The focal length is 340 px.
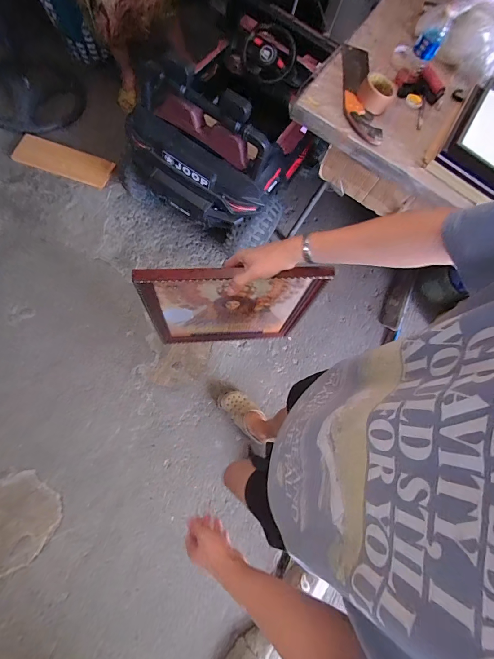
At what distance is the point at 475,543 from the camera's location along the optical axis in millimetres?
215

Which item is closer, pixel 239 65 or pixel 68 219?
pixel 239 65

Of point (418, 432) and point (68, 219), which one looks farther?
point (68, 219)

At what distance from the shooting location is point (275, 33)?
1.142m

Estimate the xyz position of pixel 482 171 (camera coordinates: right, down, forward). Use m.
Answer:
(0.595, -0.398, 0.815)

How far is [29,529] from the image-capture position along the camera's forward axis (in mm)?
1168

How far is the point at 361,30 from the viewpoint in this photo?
38.20 inches

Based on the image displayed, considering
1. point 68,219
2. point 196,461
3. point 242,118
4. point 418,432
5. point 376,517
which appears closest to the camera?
point 418,432

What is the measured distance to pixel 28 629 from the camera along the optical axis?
1096 mm

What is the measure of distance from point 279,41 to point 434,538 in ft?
4.925

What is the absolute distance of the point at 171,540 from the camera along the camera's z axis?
48.14 inches

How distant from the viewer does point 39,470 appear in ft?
3.946

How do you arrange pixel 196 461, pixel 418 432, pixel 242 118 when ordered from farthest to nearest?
pixel 196 461
pixel 242 118
pixel 418 432

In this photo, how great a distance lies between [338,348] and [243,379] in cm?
46.5

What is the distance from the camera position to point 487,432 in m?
0.229

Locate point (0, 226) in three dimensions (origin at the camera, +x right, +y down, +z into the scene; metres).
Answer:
(-1.026, -0.433, 1.403)

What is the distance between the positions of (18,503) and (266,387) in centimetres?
94.6

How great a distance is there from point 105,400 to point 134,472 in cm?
28.3

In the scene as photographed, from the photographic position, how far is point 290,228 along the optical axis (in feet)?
5.539

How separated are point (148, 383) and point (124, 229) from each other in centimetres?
69.7

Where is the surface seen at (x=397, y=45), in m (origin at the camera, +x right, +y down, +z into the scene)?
(0.476, -0.900, 1.011)

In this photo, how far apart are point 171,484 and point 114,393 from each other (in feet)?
1.312
